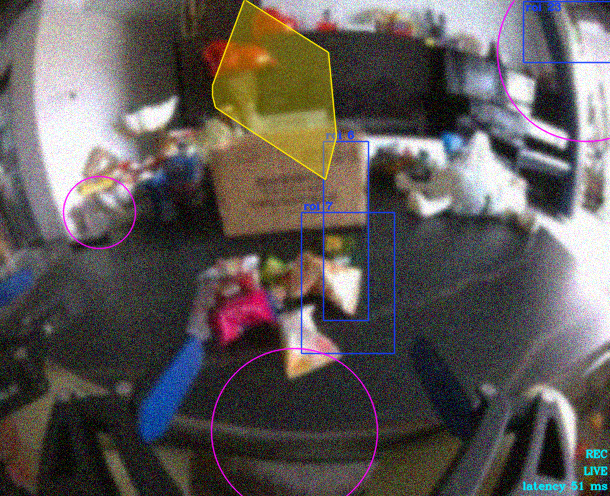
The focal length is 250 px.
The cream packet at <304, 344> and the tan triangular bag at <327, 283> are 7 centimetres apart.
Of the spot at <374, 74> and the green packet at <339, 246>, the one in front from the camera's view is the green packet at <339, 246>.
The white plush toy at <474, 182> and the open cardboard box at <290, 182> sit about 35 centimetres from each other.
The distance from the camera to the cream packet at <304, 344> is 22 centimetres.
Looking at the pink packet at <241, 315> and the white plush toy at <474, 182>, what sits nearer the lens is the pink packet.
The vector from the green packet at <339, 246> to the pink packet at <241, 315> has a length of 18 centimetres.
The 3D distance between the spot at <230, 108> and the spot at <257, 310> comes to 176 centimetres.
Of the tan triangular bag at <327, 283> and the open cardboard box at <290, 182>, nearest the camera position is the tan triangular bag.
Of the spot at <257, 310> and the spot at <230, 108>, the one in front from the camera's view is the spot at <257, 310>.
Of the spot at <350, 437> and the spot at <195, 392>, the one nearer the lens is the spot at <350, 437>.
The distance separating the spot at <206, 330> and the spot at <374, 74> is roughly 184 centimetres.
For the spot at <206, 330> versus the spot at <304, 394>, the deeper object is the spot at <206, 330>.
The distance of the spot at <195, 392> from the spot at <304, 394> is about 10 centimetres.
